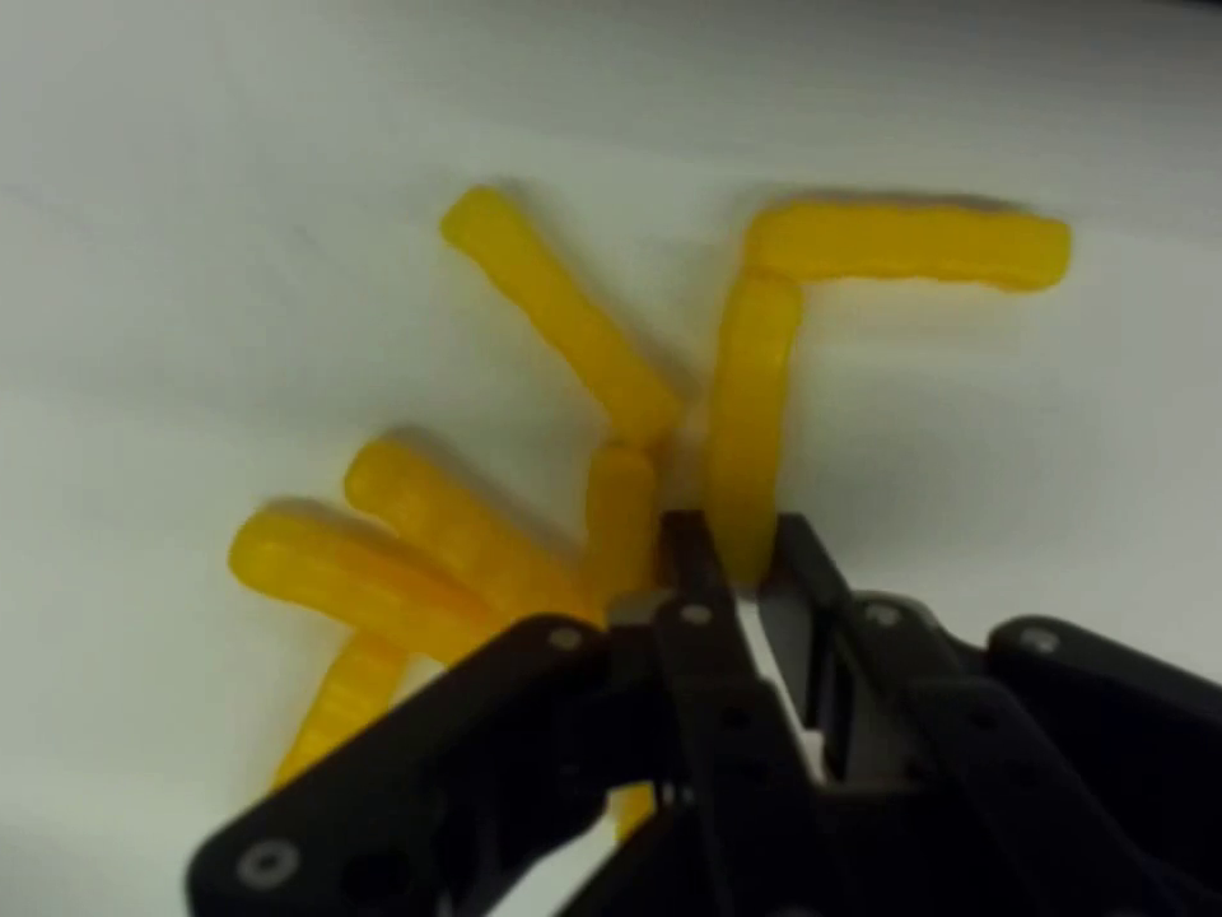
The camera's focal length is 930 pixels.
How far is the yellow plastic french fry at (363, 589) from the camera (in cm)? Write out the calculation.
Actual span ≈ 1.6 cm
Edges: (350, 625), (381, 544)
Apparent span = sqrt((381 - 350)^2 + (625 - 544)^2) = 87 px
Distance from the camera = focal length * actual span / apparent span = 930 * 1.6 / 87 = 17.1 cm
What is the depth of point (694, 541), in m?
0.155
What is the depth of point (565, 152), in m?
0.165
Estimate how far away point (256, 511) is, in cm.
17.8
